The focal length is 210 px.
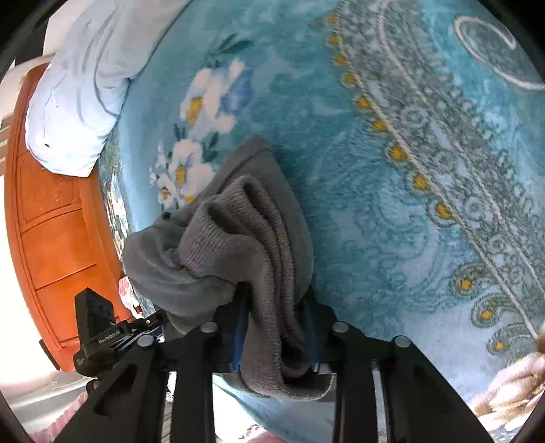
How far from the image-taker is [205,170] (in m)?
0.174

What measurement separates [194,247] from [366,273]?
9.5 centimetres

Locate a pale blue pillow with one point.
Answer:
[81,91]

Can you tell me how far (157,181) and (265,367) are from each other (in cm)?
26.5

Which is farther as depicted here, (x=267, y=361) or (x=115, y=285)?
(x=115, y=285)

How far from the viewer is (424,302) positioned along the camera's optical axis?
0.276 feet

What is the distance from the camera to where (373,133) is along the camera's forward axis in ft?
0.265

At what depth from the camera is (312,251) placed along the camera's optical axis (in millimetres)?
115

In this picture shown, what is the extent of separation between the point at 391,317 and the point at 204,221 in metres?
0.117

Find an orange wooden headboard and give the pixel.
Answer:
[50, 239]

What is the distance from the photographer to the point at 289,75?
0.096 m

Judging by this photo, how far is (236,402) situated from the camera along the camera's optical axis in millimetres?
342

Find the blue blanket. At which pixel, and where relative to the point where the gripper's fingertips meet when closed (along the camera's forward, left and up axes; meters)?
(391,187), offset (-0.046, -0.054, 0.058)

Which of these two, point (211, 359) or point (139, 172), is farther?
point (139, 172)

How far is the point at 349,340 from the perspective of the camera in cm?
6.9

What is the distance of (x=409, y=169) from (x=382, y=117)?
0.088ft

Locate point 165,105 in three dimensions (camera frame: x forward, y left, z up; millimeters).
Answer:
(193, 129, 155)

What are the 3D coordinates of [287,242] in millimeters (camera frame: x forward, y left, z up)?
(112, -8, -4)

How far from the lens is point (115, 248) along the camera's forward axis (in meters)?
0.744

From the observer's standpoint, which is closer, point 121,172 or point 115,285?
point 121,172
